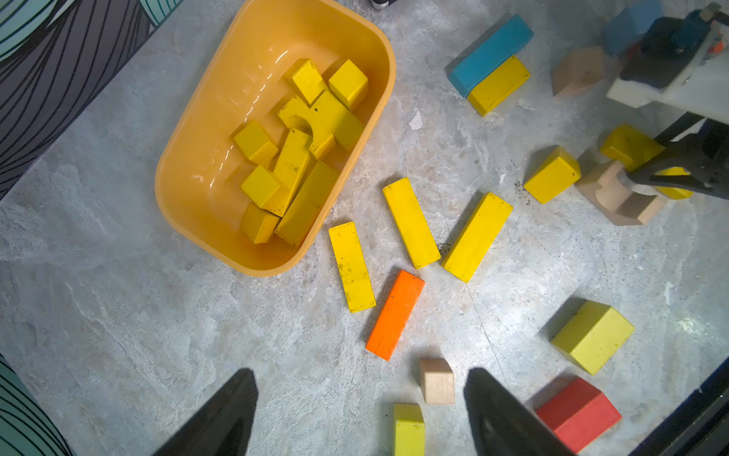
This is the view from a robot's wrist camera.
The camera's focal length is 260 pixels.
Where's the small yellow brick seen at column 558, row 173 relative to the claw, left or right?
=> right
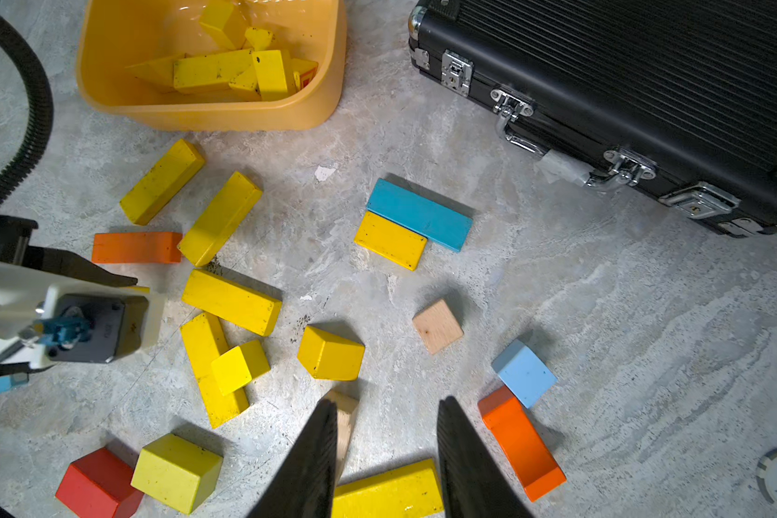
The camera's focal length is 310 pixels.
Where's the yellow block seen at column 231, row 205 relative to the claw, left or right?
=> left
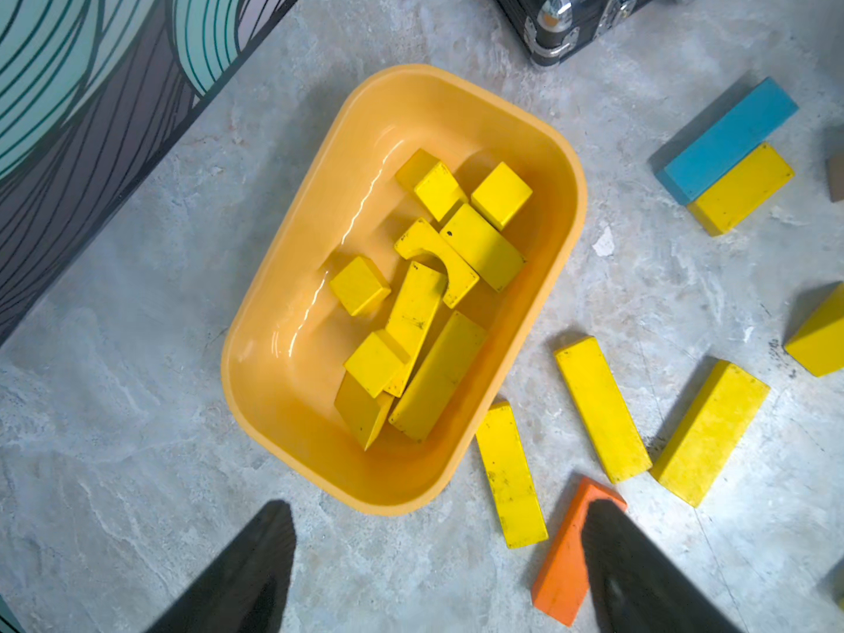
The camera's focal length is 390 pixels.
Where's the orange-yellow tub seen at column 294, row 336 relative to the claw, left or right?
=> left
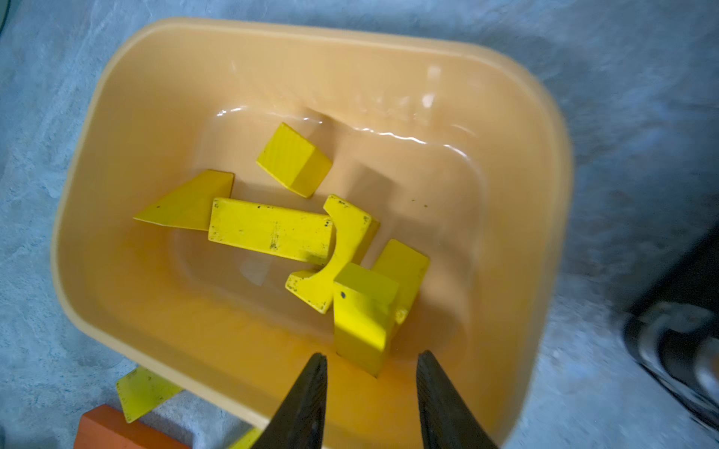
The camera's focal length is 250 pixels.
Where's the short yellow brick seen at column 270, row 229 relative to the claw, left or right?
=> left
